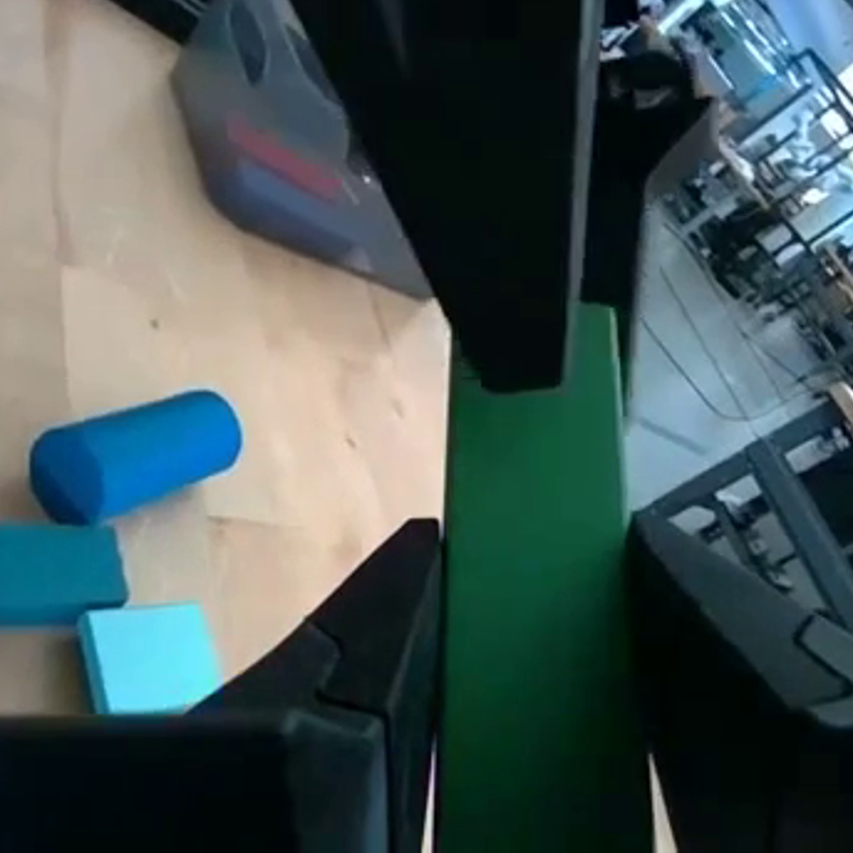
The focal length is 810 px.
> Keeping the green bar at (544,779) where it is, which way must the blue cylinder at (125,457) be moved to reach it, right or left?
Right
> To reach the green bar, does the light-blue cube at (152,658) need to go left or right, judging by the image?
Right
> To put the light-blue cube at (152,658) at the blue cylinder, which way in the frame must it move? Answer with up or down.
Up
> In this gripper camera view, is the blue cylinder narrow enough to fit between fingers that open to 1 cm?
Nope
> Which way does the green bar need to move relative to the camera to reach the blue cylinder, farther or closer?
Farther
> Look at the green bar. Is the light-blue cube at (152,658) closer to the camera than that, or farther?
Farther
